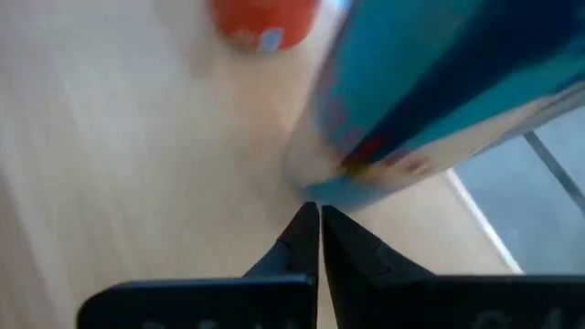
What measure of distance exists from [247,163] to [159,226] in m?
0.05

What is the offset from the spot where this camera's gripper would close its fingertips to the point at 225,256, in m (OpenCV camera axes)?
(-0.045, 0.023, 0.029)

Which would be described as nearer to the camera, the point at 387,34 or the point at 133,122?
the point at 387,34

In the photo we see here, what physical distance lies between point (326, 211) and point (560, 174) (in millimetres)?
1734

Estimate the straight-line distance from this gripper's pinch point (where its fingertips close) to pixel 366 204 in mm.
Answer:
41

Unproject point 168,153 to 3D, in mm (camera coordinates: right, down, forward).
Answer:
(-65, -6, 147)

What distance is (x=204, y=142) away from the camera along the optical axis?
0.500 ft

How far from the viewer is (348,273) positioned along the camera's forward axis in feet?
0.23

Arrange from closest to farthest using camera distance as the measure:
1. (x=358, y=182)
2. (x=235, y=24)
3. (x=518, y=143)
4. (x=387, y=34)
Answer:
(x=387, y=34), (x=358, y=182), (x=235, y=24), (x=518, y=143)

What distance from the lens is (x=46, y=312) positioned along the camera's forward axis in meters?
0.12

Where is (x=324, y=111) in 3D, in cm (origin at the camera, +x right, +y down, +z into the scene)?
(0.8, -1.8, 9.7)

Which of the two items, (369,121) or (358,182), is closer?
(369,121)

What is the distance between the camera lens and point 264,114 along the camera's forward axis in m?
0.16

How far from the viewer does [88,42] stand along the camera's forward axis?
155mm

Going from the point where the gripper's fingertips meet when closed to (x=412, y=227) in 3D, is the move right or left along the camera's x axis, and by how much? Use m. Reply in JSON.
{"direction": "right", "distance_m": 0.051}

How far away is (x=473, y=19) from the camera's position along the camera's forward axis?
0.05 meters

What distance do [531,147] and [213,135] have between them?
165.1 centimetres

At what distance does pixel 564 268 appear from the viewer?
3.945ft

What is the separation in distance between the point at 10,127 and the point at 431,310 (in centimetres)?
18.2

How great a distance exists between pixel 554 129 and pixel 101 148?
1.87 meters

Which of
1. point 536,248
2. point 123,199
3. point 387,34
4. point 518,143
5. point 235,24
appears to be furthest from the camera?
point 518,143

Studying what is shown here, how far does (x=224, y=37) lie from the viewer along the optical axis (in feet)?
0.57

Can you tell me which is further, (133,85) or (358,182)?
(133,85)

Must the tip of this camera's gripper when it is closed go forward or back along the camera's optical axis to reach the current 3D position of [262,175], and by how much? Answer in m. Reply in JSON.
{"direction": "forward", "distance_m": 0.044}

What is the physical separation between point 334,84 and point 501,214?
55.66 inches

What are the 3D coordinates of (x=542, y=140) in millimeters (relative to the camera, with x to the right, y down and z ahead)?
(1152, -127, 1395)

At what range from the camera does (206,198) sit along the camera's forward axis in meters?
0.14
